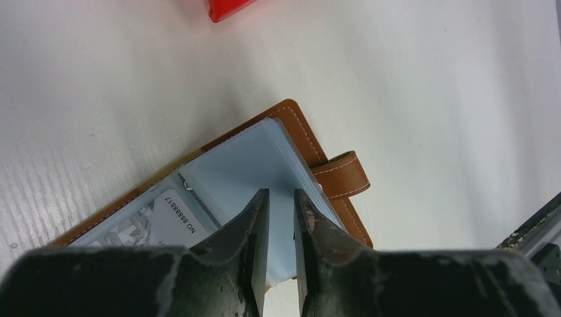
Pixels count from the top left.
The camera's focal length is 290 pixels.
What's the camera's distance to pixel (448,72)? 289 millimeters
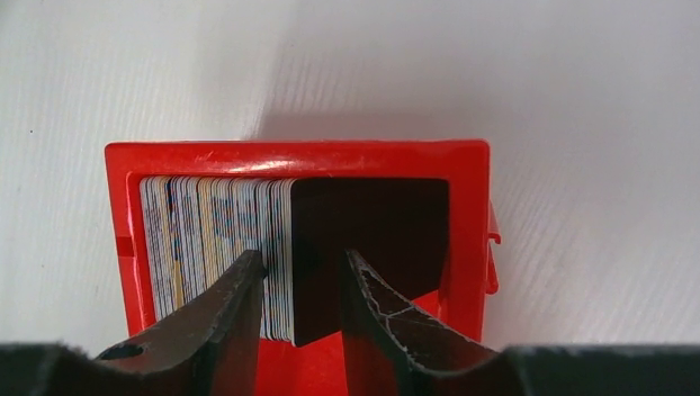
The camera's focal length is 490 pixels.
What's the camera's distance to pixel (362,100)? 208 millimeters
